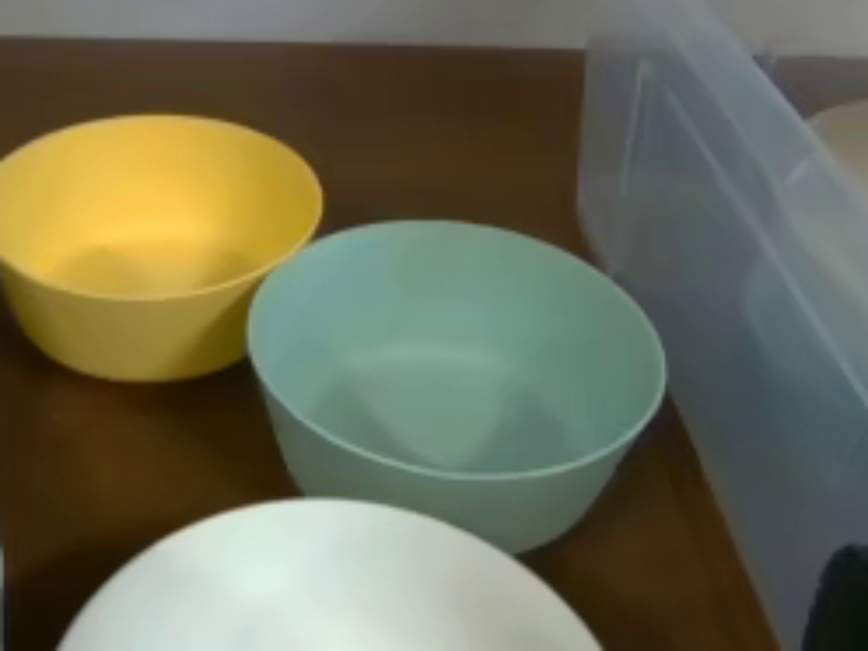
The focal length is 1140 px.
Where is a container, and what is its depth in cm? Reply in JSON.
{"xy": [460, 362], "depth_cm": 38.8}
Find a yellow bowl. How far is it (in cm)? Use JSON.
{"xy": [141, 211], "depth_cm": 44.6}
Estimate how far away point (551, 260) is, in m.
0.37
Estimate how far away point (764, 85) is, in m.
0.29
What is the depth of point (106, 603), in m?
0.25
